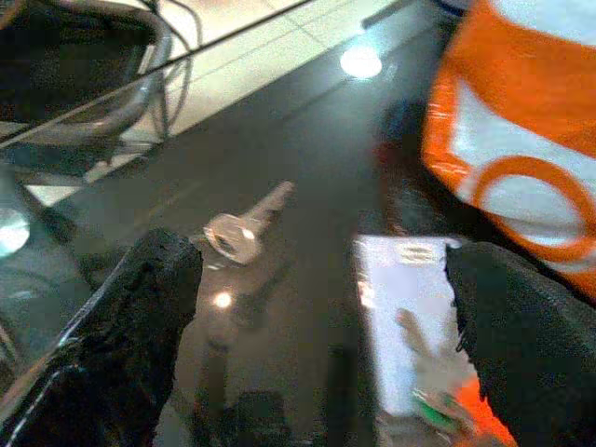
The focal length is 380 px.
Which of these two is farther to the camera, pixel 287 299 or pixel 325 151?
pixel 325 151

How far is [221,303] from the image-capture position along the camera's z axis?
17.8 centimetres

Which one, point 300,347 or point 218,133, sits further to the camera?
point 218,133

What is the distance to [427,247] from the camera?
7.59 inches

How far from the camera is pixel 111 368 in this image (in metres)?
0.060

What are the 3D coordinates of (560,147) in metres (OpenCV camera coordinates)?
(0.106, -0.028, 0.152)

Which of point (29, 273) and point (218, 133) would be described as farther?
point (218, 133)

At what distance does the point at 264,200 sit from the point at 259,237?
0.074 feet

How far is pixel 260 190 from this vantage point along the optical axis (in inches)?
8.23

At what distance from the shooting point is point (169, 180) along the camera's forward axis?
0.685 ft

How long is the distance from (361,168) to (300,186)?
0.126 ft

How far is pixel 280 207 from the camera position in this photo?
0.670 feet

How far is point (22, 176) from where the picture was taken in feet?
0.670

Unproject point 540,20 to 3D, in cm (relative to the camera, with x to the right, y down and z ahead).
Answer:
(9.2, -7.5, 14.3)

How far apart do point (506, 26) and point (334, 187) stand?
10.7 cm

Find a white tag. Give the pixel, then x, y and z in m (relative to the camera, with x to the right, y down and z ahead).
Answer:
(389,349), at (0.041, 0.059, 0.168)

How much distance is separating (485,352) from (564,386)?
22 mm

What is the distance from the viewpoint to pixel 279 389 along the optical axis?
0.524ft
